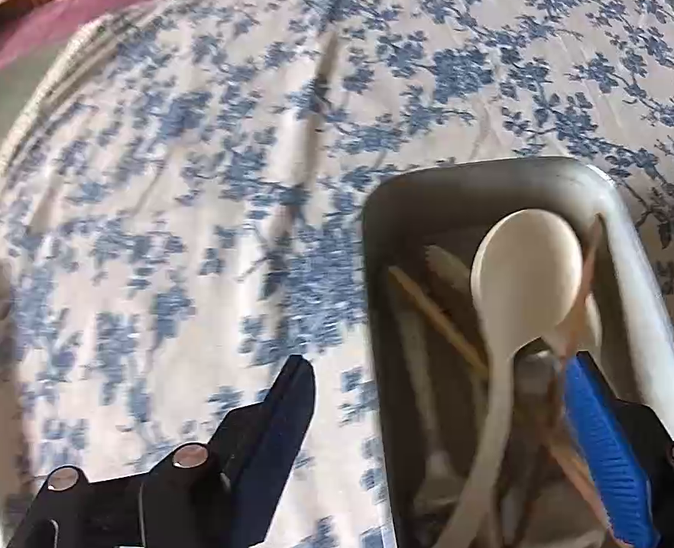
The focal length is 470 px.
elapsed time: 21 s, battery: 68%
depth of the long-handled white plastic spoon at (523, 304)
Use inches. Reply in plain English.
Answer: I'd say 8 inches.
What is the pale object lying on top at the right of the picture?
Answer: It is a white spoon with a long handle.
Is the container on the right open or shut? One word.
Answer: Open
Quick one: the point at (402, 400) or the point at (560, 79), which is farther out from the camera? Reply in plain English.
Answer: I'd go with the point at (560, 79).
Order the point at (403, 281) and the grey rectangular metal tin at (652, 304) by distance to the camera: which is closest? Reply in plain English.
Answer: The nearer one is the grey rectangular metal tin at (652, 304).
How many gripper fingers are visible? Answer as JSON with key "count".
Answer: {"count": 2}
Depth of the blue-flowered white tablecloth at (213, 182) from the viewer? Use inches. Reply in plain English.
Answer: 13 inches, roughly.
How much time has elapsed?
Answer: 21 seconds have elapsed.
